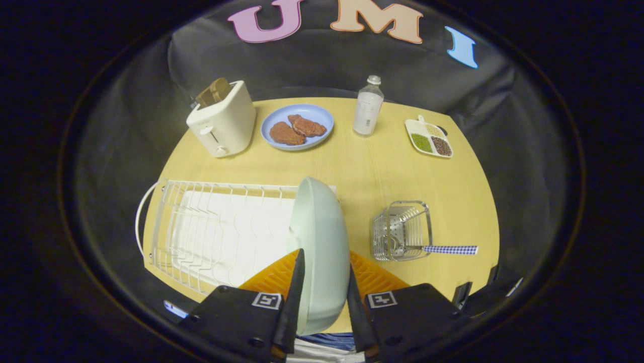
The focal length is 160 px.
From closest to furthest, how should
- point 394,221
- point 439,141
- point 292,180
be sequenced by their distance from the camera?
point 394,221 → point 292,180 → point 439,141

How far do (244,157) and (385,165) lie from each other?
0.368m

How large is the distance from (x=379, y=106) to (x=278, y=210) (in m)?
0.354

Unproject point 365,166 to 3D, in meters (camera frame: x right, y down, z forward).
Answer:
(0.095, -0.059, 0.384)

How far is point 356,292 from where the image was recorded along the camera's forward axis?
0.252 ft

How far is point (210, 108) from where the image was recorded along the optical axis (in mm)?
269

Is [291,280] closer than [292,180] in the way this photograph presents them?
Yes

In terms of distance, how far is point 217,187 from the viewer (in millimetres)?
346

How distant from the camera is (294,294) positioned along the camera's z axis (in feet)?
0.248

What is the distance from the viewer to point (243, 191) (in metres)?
0.340

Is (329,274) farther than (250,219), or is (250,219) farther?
(250,219)

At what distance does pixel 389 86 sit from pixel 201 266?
3.143ft

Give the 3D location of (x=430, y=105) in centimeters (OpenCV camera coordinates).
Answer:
(49.0, -44.6, 55.7)

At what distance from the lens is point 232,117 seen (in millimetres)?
309

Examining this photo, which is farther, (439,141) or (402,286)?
(439,141)

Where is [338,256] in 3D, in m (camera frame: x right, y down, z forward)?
(0.008, 0.050, 0.097)

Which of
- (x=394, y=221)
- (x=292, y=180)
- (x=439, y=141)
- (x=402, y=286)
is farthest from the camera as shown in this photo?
(x=439, y=141)

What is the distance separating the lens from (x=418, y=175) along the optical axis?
374mm

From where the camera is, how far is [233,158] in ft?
1.306

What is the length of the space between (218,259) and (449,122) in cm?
92.8

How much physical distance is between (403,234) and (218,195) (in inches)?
16.80

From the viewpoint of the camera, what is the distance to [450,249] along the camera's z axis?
154mm

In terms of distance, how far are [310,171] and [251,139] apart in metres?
0.224
